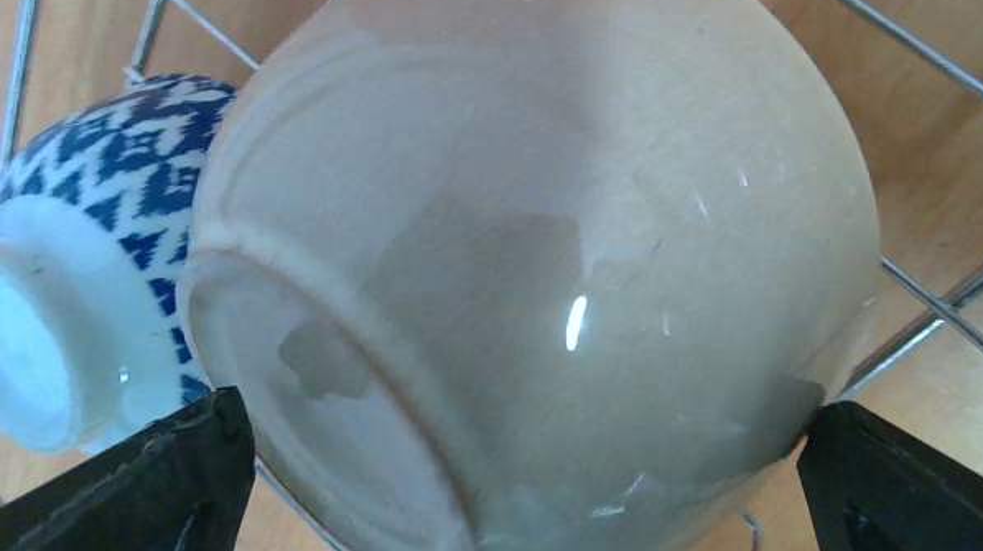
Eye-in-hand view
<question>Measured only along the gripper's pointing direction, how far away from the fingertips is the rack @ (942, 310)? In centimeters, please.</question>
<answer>around 4.5 cm</answer>
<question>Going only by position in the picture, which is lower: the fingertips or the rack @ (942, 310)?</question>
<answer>the fingertips</answer>
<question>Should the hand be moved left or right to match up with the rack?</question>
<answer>right</answer>
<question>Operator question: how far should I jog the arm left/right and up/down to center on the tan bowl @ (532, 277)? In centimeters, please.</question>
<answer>right by 0.1 cm, up by 3.6 cm</answer>
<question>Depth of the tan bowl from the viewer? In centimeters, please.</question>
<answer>around 6.8 cm</answer>
